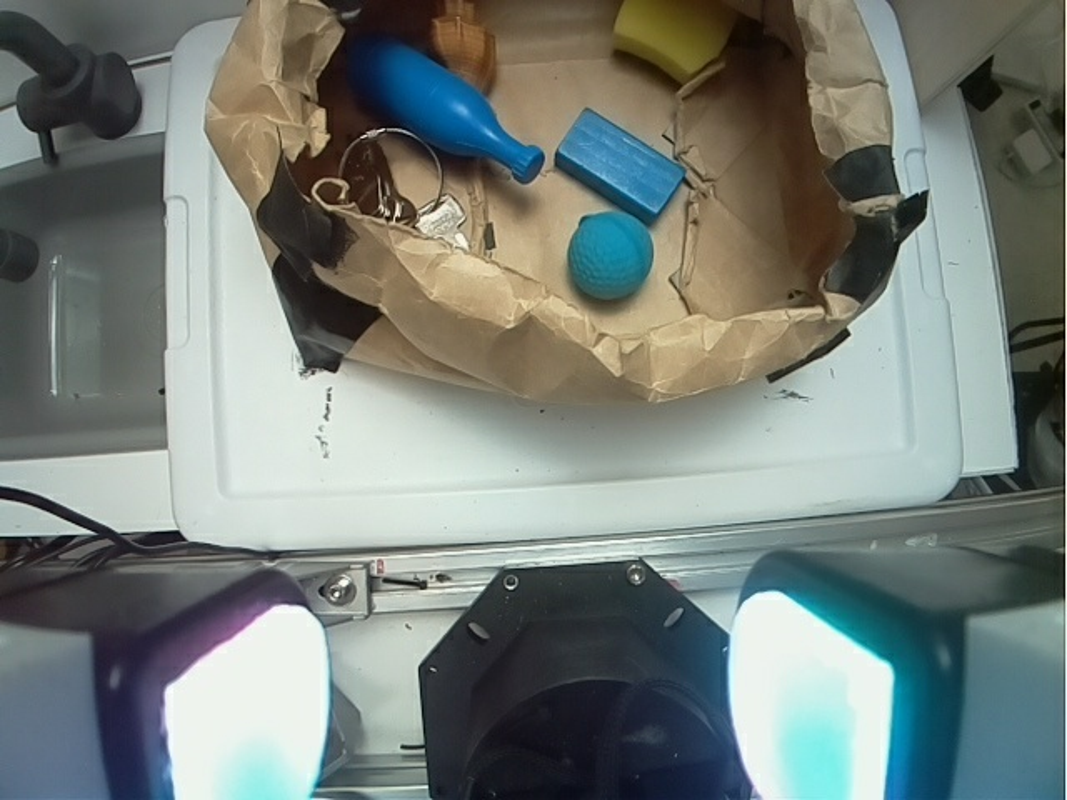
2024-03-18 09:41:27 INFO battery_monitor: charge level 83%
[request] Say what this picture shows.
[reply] An open bag holding several colourful objects sits on a white plastic surface, with parts of a gripper in the foreground.
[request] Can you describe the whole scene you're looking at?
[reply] A brown paper bag patched with black tape stands open on a white plastic lid, holding a blue bottle-shaped object, a blue block, a teal ball, a yellow sponge-like item and a few other things. To the left is a grey sink with a dark faucet. Two brightly lit gripper fingers and a black mount fill the bottom of the view.
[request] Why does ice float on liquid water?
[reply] Ice is less dense than liquid water because its molecules spread out as they freeze.
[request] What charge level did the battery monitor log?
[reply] 83%
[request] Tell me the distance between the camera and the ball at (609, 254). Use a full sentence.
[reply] The range from the camera to the ball at (609, 254) is 9.8 inches.
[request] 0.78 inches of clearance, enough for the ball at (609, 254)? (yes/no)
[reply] no
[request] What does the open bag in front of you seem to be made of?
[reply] Crumpled brown paper
